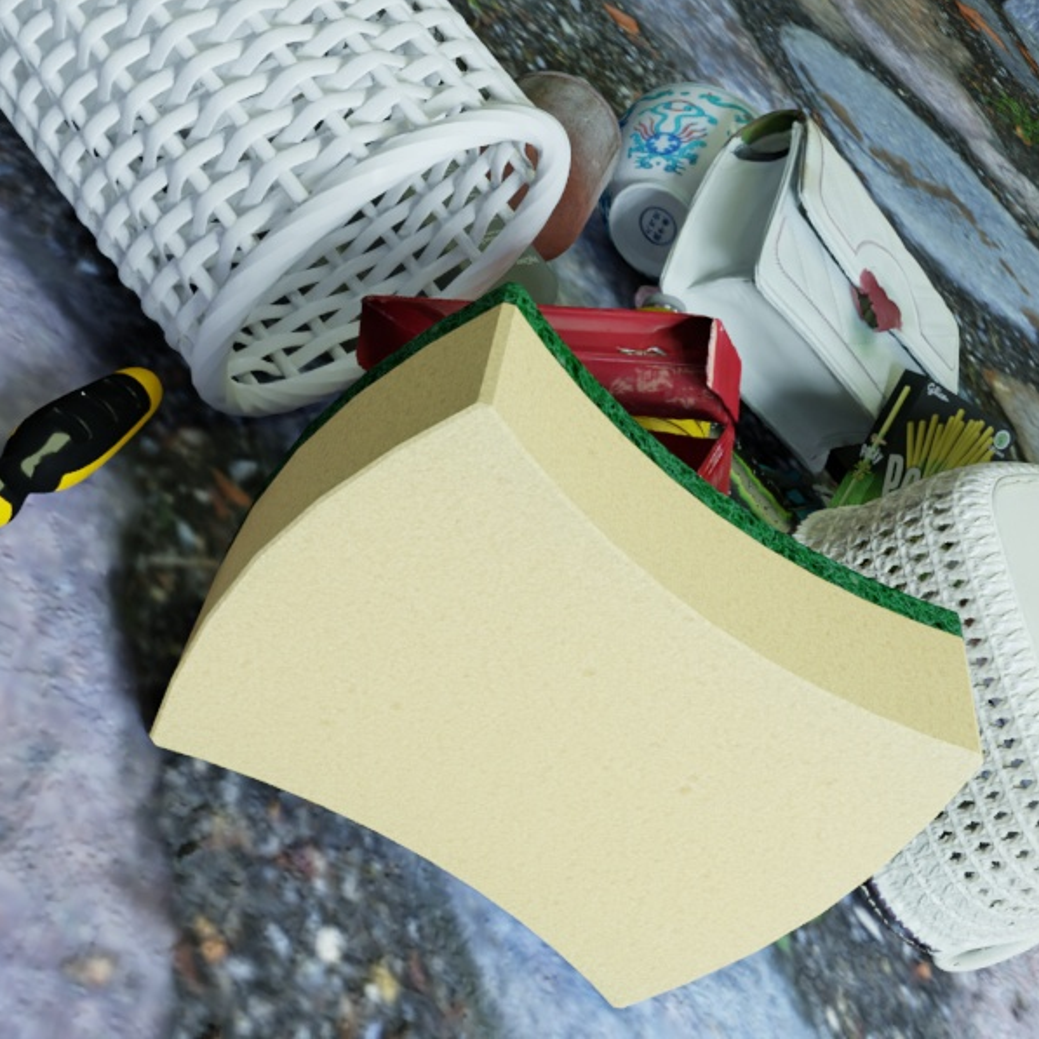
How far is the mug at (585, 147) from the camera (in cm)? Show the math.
Edges: (542, 70), (557, 257)
True span across the line of sight ≈ 11.3 cm
Span in pixels = √((557 − 542)² + (257 − 70)²) = 188 px
Focal length ≈ 1600 px
Depth = focal length × true span ÷ span in pixels = 1600 × 11.3 ÷ 188 = 96.2 cm
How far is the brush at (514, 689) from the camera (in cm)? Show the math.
Edges: (283, 462), (856, 888)
True span across the line of sight ≈ 26.0 cm
Span in pixels = √((856 − 283)² + (888 − 462)²) = 714 px
Depth = focal length × true span ÷ span in pixels = 1600 × 26.0 ÷ 714 = 58.3 cm
